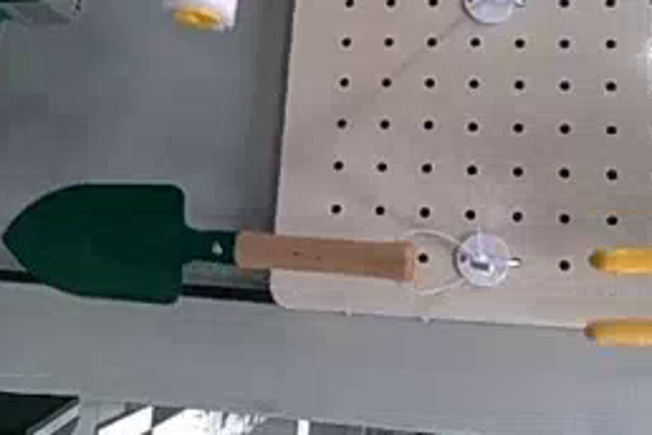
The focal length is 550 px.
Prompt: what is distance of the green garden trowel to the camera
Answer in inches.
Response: It's 11.2 inches away.

